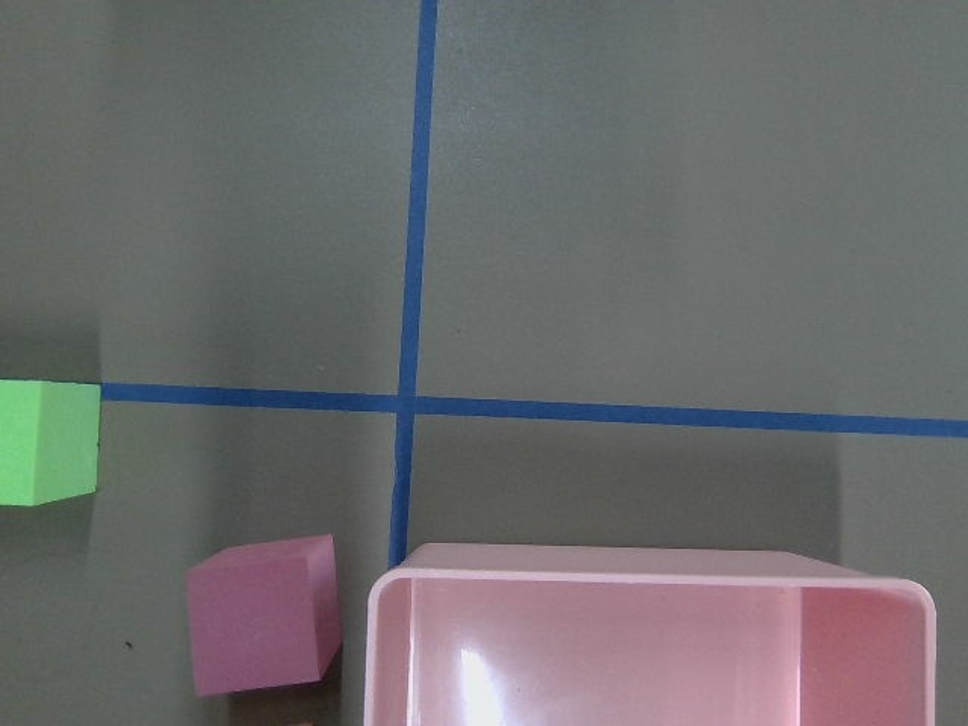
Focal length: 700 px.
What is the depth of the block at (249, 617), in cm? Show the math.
True span ~ 7.5 cm
Opposite edges: (190, 625), (337, 606)
Span in the image = sqrt((337 - 190)**2 + (625 - 606)**2) = 148 px
Depth = focal length * true span / span in the image = 700 * 7.5 / 148 = 35.5 cm
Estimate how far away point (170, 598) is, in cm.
39.8
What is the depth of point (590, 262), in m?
0.42
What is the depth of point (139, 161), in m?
0.41
